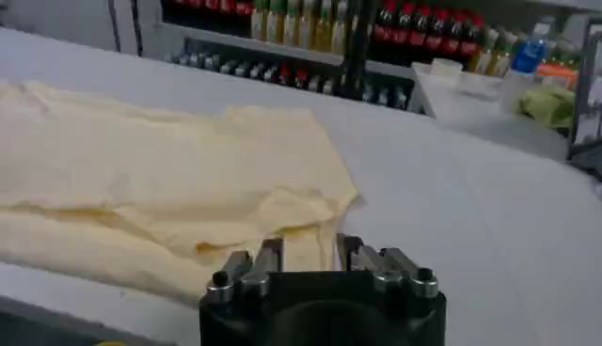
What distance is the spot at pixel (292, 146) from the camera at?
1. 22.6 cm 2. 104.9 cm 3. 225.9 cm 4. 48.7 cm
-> 4.
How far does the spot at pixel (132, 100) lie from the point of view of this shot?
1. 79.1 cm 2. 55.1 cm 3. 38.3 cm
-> 2.
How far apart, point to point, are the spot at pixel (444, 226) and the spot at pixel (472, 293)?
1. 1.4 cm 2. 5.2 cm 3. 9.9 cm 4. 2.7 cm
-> 3.
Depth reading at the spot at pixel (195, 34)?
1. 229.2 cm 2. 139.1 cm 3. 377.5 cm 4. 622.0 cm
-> 2.
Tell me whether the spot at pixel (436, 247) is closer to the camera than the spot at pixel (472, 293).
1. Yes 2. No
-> 2.
